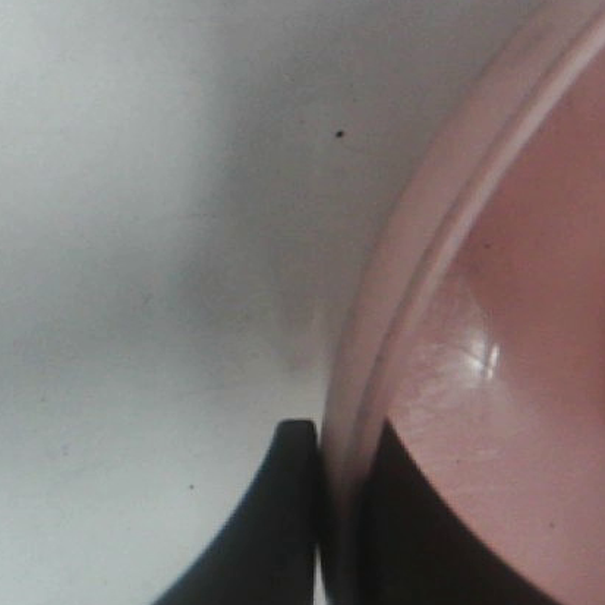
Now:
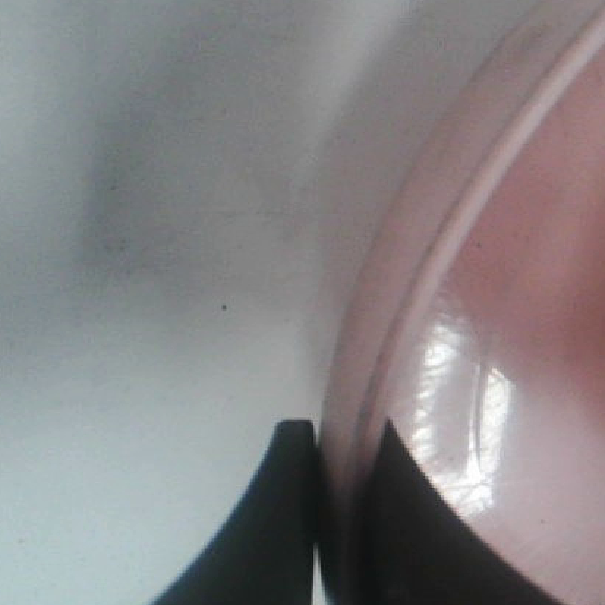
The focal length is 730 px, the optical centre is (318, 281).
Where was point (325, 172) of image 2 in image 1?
[238, 352]
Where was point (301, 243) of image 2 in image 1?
[228, 425]
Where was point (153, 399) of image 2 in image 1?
[101, 598]
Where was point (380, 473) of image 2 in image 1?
on the gripper
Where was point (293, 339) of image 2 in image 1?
hidden
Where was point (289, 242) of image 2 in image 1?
[214, 426]
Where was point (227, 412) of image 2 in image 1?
hidden
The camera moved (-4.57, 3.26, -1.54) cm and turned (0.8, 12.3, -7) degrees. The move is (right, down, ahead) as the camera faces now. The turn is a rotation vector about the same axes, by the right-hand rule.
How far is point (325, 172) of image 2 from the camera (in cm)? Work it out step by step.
Match in image 1: (238, 352)
Lens distortion: small
Corrected for the turn = (238, 352) rotated by (-0.8, -12.3, 7) degrees = (64, 345)
Parallax in x = 64 - 325 = -261 px
Pixels from centre = 64 - 318 = -254 px
Depth = (focal length * move right - pixels from centre * move ahead) / parallax = (730 * (-4.57) - (-254) * (-1.54)) / (-261) = (-3336.1 - 391.16) / (-261) = -3727.26 / (-261) = 14.3 cm
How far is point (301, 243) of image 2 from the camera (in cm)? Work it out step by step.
Match in image 1: (228, 425)
Lens distortion: small
Corrected for the turn = (228, 425) rotated by (-0.8, -12.3, 7) degrees = (43, 421)
Parallax in x = 43 - 301 = -258 px
Pixels from centre = 43 - 318 = -275 px
Depth = (focal length * move right - pixels from centre * move ahead) / parallax = (730 * (-4.57) - (-275) * (-1.54)) / (-258) = (-3336.1 - 423.5) / (-258) = -3759.6 / (-258) = 14.6 cm
